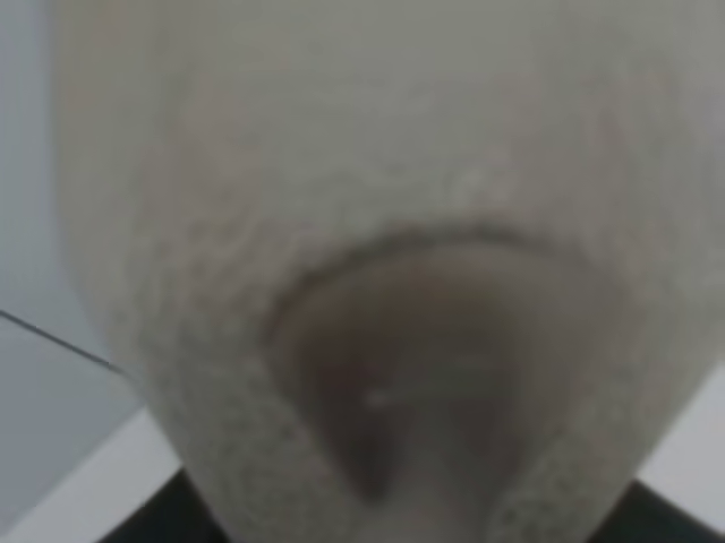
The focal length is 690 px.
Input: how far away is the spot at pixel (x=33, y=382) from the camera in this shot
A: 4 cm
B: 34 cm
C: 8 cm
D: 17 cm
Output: B
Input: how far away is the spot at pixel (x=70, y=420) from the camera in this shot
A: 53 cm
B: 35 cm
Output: B
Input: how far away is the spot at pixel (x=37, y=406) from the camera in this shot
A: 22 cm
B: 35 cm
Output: B
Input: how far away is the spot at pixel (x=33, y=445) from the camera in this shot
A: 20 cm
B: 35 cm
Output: B
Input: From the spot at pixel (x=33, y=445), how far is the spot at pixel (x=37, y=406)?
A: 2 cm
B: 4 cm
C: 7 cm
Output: A
